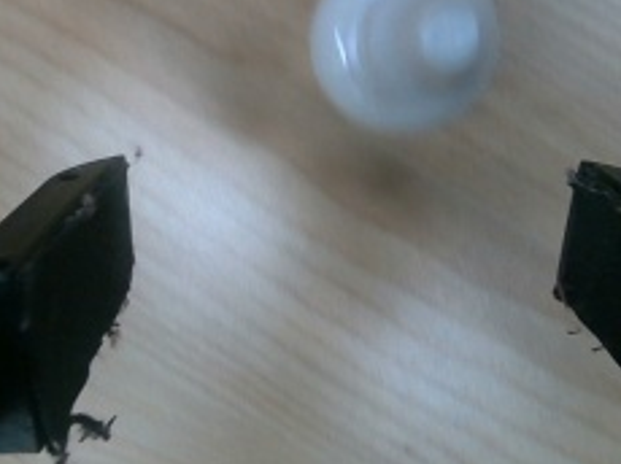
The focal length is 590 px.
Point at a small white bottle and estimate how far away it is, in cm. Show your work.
Pixel: (406, 31)
Opposite edges: (311, 37), (498, 37)
Size in the image = 498 - 311 = 187 px
Real size ≈ 4.5 cm
Depth = focal length * real size / size in the image = 590 * 4.5 / 187 = 14.2 cm
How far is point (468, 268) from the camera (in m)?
0.154
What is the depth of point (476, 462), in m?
0.165
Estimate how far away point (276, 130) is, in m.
0.150
